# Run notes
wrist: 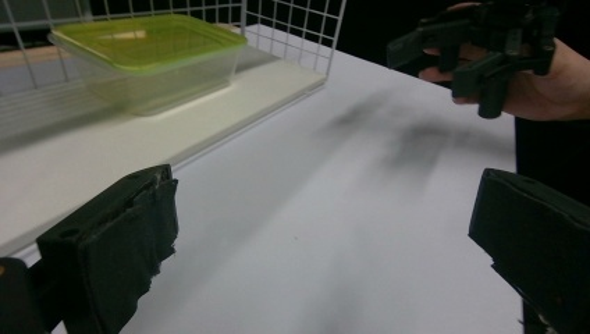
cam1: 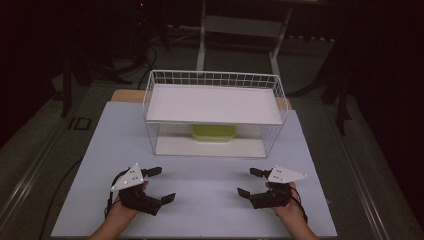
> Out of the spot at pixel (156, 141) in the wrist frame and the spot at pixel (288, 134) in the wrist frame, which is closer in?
the spot at pixel (156, 141) in the wrist frame
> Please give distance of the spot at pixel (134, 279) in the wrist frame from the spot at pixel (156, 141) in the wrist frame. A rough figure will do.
19 centimeters
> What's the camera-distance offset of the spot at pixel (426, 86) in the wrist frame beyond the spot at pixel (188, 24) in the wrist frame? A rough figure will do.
17 centimeters
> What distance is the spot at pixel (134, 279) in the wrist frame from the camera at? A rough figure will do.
7 centimeters
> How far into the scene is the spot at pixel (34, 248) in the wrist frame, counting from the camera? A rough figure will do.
17 centimeters
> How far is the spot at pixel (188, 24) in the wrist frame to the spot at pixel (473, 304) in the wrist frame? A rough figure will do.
37 centimeters
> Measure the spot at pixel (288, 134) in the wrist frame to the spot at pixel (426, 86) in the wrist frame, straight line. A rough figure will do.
32 centimeters
